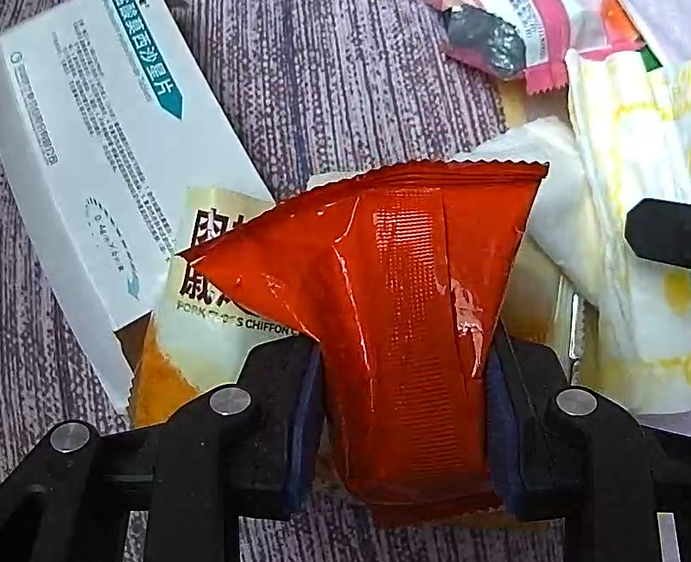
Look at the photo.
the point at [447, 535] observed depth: 159 mm
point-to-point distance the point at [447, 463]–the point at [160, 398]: 72 mm
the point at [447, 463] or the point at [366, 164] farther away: The point at [366, 164]
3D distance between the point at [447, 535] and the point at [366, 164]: 129 mm
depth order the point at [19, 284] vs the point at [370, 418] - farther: The point at [19, 284]
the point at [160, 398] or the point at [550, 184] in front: The point at [160, 398]
